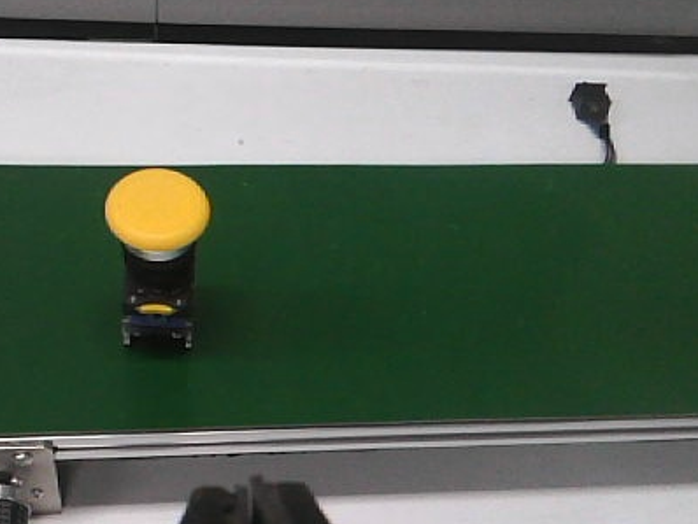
the yellow button @ column 156, row 209_width = 3.6 cm
the yellow button @ column 156, row 209 distance from viewpoint = 29.8 cm
